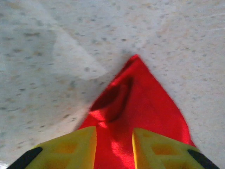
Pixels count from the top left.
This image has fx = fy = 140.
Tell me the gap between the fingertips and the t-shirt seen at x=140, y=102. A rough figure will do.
0.05 metres
